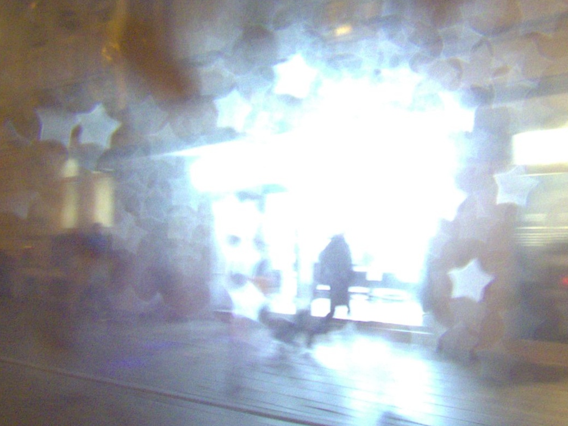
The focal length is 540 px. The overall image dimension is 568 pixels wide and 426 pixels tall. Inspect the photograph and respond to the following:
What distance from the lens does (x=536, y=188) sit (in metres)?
6.90

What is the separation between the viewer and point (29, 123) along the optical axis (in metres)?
15.0

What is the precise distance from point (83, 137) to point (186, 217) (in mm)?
4199

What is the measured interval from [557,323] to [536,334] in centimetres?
29

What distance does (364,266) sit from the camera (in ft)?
22.6

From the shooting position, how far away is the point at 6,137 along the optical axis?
14.6m

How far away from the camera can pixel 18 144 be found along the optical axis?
1486cm

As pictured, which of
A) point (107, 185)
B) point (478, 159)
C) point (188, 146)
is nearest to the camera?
point (478, 159)

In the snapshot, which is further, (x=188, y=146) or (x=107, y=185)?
(x=107, y=185)

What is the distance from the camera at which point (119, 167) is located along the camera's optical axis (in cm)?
1124

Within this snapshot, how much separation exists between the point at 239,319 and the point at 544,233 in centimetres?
526

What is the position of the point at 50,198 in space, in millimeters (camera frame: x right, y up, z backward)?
(-6039, 359, -13988)

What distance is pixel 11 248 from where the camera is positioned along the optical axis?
1492 centimetres

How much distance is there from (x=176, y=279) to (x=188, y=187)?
1.80 metres

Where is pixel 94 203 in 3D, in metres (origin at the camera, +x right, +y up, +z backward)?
(-4.65, 0.22, -13.29)

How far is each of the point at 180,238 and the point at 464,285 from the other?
5.64 metres

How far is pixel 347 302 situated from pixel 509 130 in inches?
120

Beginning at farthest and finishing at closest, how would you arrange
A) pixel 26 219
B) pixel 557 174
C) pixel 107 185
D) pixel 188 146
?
pixel 26 219 > pixel 107 185 > pixel 188 146 > pixel 557 174

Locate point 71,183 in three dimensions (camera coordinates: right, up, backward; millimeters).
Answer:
(-5462, 733, -13921)

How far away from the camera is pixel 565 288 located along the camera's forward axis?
6630mm

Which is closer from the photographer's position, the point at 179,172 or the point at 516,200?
the point at 516,200

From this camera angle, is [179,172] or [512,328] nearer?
[512,328]

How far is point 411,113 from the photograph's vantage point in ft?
22.5
